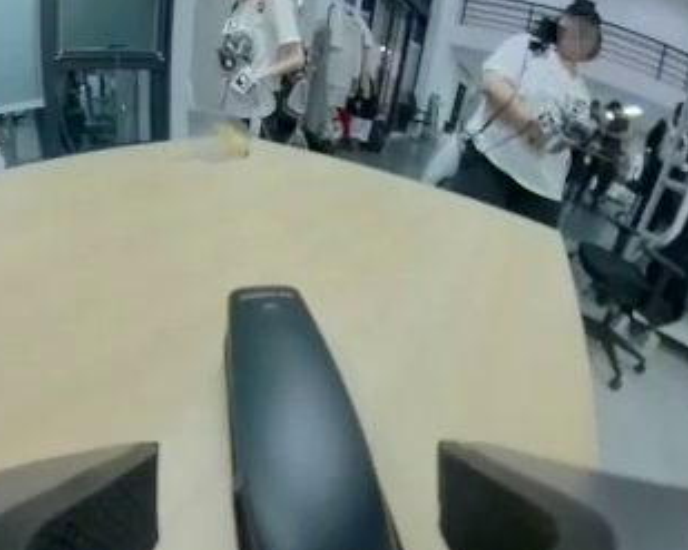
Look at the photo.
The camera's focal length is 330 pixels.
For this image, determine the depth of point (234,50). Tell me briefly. Roughly 104.4 centimetres.
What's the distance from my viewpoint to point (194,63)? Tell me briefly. Its depth is about 185.6 centimetres.
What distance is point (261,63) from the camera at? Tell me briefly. Point (261,63) sits about 112.1 centimetres away.
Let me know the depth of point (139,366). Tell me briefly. Its depth is about 17.3 centimetres.
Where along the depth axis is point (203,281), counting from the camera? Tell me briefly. I'd say 26.9 centimetres.
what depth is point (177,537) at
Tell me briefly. I'd estimate 10.2 centimetres.
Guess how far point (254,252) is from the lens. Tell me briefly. Roughly 33.3 centimetres from the viewpoint.
